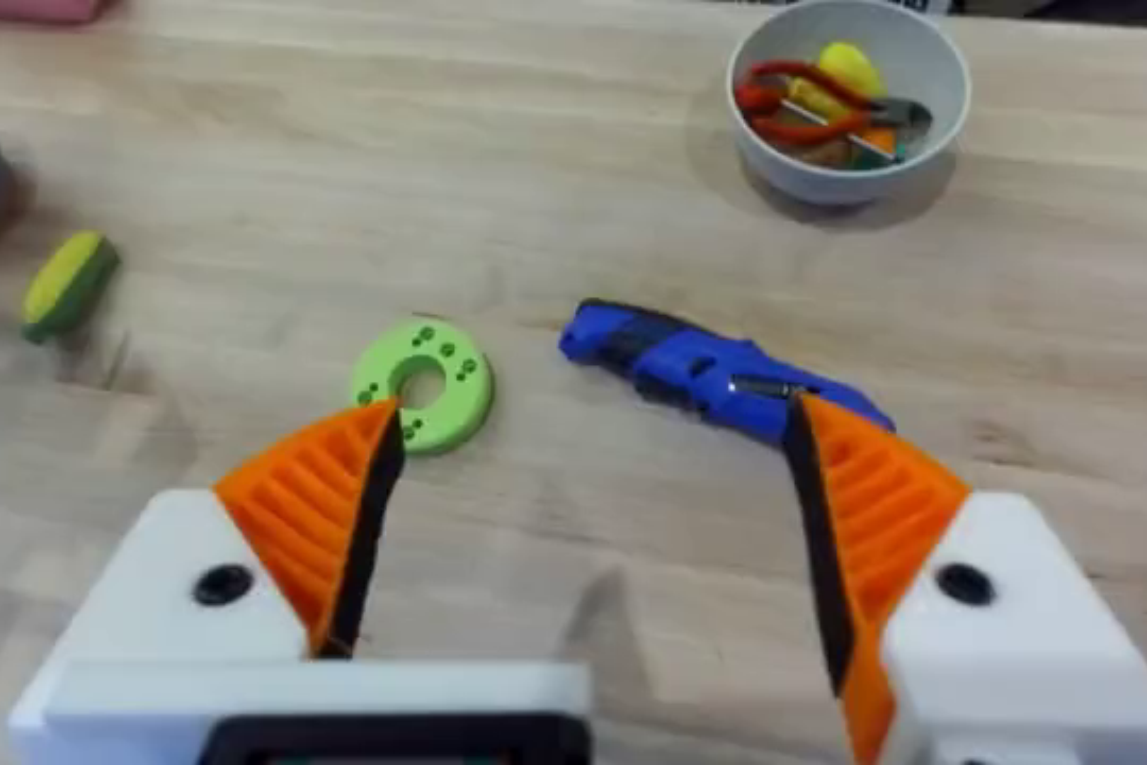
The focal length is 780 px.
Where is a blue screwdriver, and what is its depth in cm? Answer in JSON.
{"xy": [712, 381], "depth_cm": 45.4}
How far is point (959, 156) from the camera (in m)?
0.548
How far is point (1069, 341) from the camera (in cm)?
48.7
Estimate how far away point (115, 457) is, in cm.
51.7
